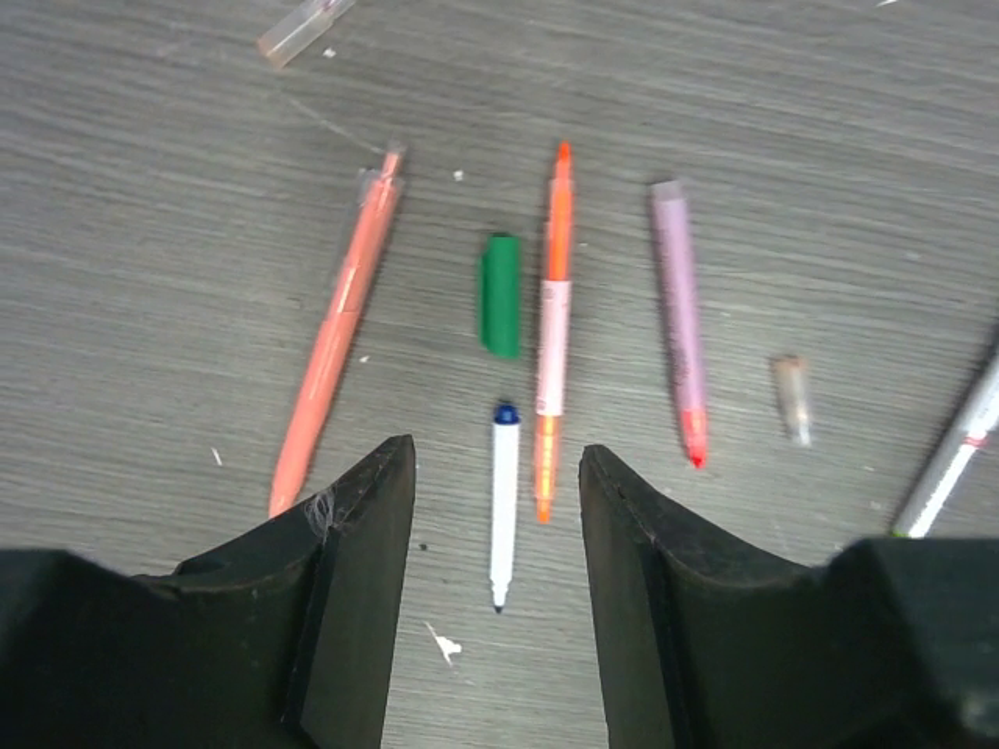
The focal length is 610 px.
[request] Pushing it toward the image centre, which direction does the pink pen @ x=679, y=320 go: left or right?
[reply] Left.
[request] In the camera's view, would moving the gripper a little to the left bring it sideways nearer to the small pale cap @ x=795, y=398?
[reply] No.
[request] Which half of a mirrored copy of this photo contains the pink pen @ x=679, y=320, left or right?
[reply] Left.
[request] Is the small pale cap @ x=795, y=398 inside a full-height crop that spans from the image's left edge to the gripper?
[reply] No.
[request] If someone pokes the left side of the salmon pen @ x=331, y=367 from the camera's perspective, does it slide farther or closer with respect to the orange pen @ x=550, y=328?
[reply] Closer.
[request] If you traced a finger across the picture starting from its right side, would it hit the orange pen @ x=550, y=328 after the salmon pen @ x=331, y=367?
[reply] No.
